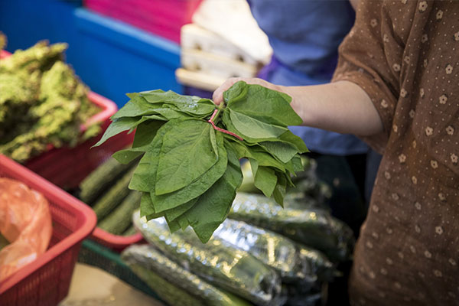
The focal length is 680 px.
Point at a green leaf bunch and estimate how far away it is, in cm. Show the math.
Position in the image: (206, 151)
Edges: (121, 162), (298, 138)
Size in the image = √((298 - 121)² + (162 - 138)²) = 179 px
Physical size ≈ 23.0 cm
Distance = focal length × physical size / size in the image = 680 × 23.0 / 179 = 87.4 cm
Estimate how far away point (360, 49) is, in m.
1.097
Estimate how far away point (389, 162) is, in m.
1.108
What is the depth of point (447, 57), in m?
0.976
